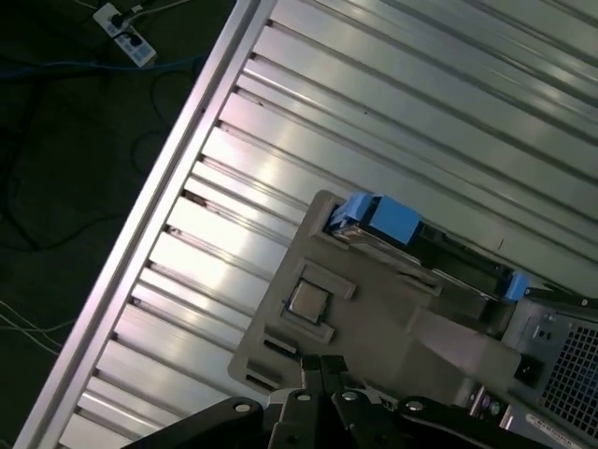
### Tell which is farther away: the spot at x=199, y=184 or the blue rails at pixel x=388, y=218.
The spot at x=199, y=184

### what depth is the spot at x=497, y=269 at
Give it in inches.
Approx. 8.9in

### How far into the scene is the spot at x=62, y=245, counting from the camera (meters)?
Approx. 1.176m

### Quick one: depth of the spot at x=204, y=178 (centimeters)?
Approx. 37.9cm

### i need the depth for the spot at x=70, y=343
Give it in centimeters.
Approx. 36.5cm

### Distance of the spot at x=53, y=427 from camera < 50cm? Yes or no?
Yes

